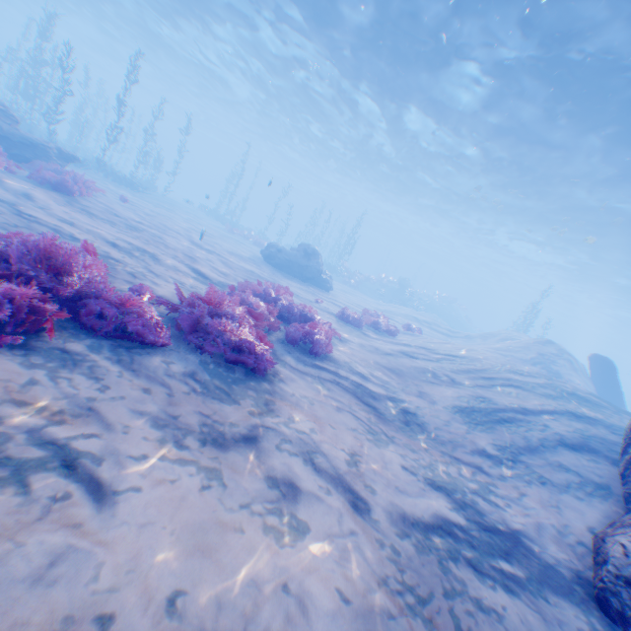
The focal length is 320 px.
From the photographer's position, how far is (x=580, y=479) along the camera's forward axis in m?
5.20

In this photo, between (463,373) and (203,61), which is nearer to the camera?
(463,373)

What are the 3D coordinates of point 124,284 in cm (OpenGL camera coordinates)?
(-358, 58, -592)

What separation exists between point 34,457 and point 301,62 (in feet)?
86.4

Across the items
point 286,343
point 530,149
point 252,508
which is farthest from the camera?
point 530,149

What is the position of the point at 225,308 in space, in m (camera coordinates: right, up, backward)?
(-1.58, 0.13, -5.54)

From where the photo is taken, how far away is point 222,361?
16.1 ft

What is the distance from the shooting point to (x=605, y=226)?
22719mm

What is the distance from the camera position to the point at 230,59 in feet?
85.8

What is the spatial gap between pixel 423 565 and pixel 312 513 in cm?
117

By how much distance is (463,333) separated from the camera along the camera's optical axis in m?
22.2

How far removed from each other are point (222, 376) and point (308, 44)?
2255 cm

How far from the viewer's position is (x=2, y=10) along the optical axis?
47.5m

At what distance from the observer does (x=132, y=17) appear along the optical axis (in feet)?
89.9

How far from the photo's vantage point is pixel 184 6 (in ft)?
70.8

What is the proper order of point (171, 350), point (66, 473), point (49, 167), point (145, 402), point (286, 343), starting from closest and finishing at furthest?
point (66, 473)
point (145, 402)
point (171, 350)
point (286, 343)
point (49, 167)

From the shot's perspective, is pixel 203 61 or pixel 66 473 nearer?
pixel 66 473

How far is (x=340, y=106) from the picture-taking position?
2477 cm

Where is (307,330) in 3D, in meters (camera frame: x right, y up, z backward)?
(-0.19, -0.35, -7.14)

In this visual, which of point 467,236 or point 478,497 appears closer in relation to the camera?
point 478,497

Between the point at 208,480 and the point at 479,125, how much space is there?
74.9ft

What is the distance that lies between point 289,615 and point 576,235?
34043mm

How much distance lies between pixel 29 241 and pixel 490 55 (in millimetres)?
17848
